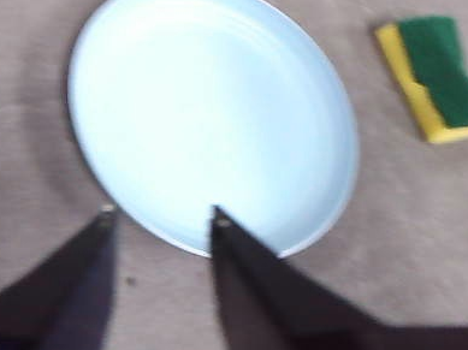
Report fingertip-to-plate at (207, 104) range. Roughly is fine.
25 centimetres
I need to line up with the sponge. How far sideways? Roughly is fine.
22 centimetres to the right
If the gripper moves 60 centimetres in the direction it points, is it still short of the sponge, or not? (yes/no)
No
